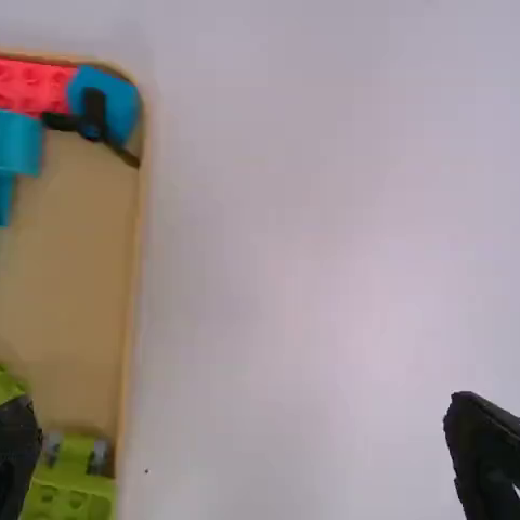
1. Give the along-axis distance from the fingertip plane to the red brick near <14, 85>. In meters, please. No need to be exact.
0.18 m
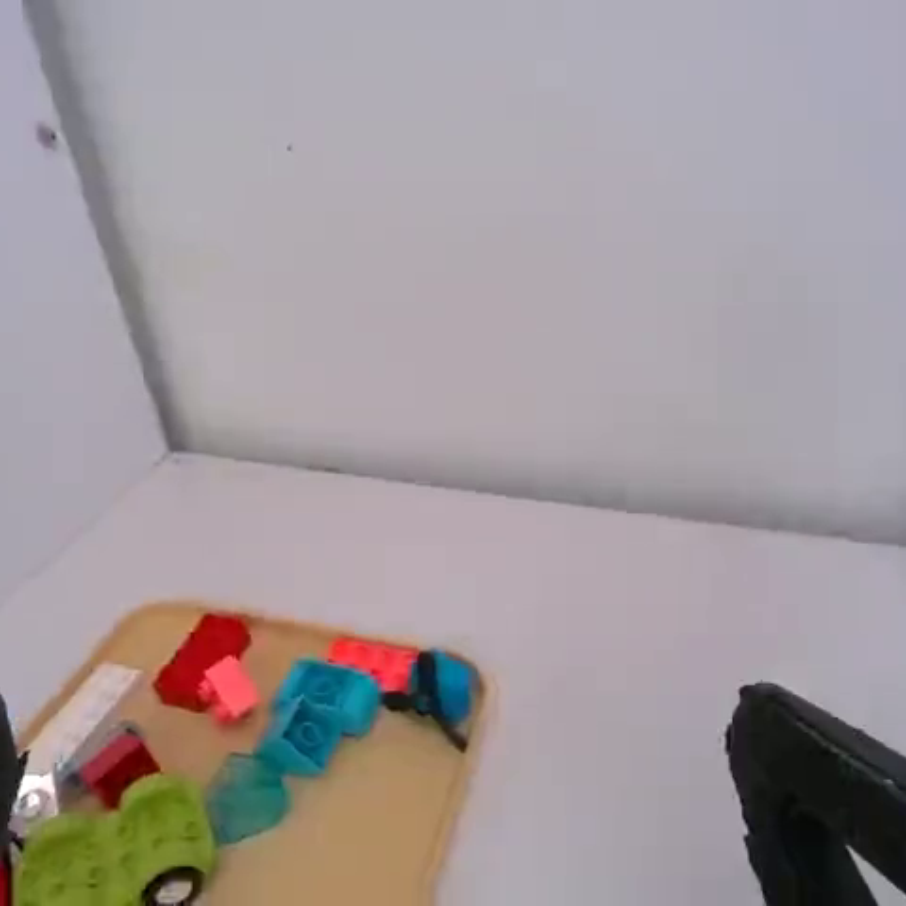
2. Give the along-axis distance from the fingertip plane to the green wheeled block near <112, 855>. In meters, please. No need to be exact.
0.17 m
